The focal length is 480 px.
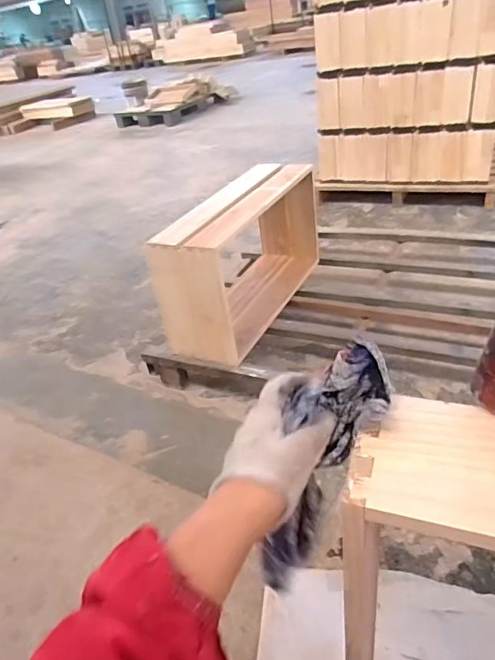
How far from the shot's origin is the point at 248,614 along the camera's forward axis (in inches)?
38.03

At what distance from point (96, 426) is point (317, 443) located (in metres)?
1.241

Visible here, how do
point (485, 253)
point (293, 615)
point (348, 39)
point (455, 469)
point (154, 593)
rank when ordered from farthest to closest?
point (348, 39)
point (485, 253)
point (293, 615)
point (455, 469)
point (154, 593)

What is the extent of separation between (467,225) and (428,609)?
224.0 centimetres

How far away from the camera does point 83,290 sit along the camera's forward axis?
2239 mm

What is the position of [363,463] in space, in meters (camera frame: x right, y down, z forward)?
(0.085, 0.098, 0.350)

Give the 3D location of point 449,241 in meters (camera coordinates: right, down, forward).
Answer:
(0.898, -0.393, 2.121)

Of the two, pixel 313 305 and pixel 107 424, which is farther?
pixel 313 305

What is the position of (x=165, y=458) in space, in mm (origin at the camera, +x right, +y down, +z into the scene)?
(-220, 342, 1272)

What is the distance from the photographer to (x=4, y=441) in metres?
1.692

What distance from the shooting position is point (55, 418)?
1.574 metres

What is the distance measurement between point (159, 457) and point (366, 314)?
0.853 m

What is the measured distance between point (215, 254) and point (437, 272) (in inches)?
43.69

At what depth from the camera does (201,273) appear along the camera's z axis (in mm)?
1262

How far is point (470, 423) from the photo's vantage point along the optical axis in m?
0.370

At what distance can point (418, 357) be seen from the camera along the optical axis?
1.560 meters

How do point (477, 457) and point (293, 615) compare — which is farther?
point (293, 615)

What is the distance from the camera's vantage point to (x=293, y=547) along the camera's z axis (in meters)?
0.387

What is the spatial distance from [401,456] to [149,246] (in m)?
1.074

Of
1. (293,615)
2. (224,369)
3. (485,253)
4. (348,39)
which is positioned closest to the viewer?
(293,615)

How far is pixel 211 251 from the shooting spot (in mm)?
1202

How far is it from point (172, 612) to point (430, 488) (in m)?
0.186

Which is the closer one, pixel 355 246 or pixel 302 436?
pixel 302 436
